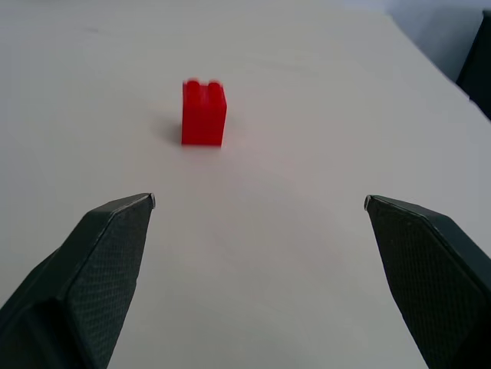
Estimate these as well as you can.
Q: To grasp the red cube, what opening width is needed, in centimetres? Reply in plain English.
A: The red cube is roughly 3.2 cm across.
Q: how long the red cube in real life
Measure in centimetres. Reply in plain English.
A: The maximum extent of the red cube is roughly 4.6 cm.
